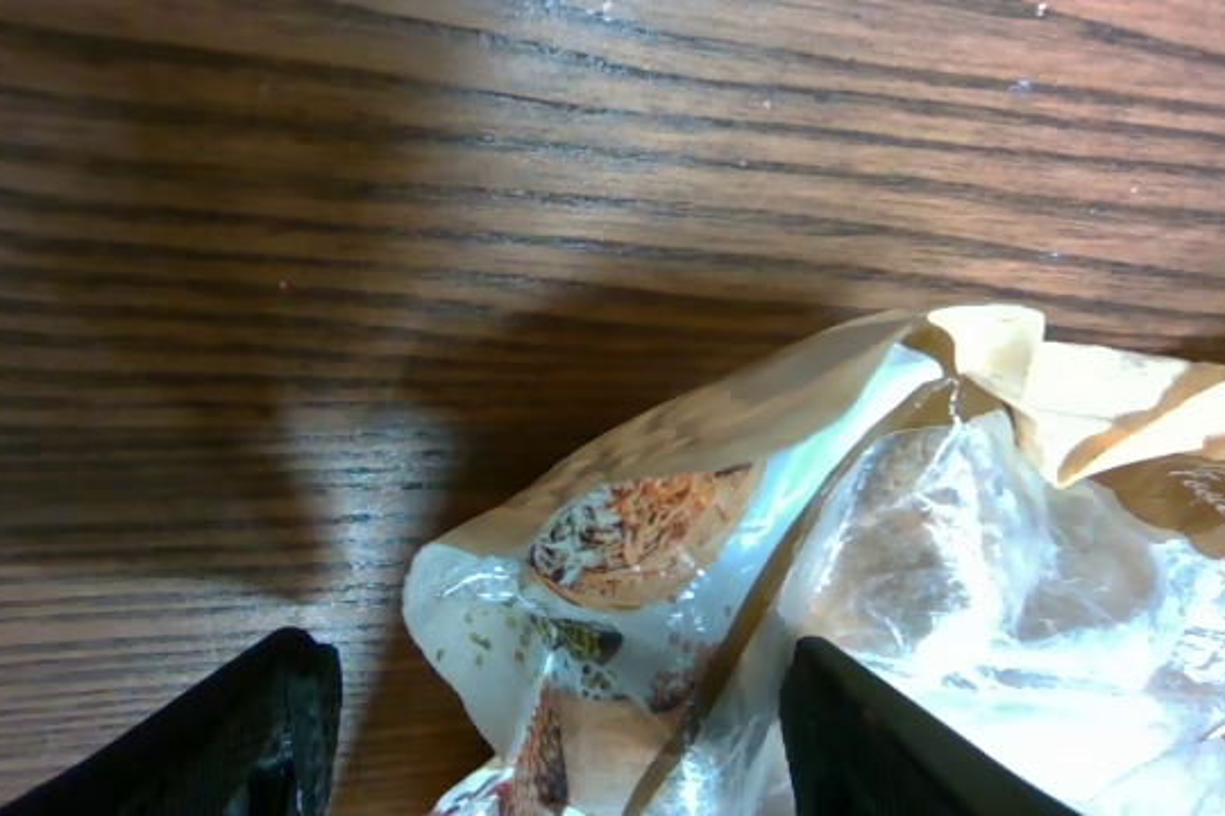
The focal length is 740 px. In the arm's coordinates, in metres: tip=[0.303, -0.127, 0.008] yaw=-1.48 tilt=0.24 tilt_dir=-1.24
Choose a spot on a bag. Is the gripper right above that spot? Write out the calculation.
Bag: at (652, 545)
Going straight down, the gripper lands at: (544, 670)
Gap right in the picture ≈ 0.012 m
Gap up in the picture ≈ 0.021 m
Picture right, in the arm's axes = (cos(yaw), sin(yaw)) = (cos(-1.48), sin(-1.48)) = (0.091, -0.996)
Picture up, in the arm's axes = (-sin(yaw), cos(yaw)) = (0.996, 0.091)
Move = gap right × picture right + gap up × picture up = 0.012 × (0.091, -0.996) + 0.021 × (0.996, 0.091) = (0.022, -0.010) m
New position = tip + move = (0.303, -0.127) + (0.022, -0.010) = (0.325, -0.137) m
Length of the move = √(0.022² + (-0.010)²) = 0.024 m
Lined up (within 0.02 m)? 0.024 ≥ 0.02, so no
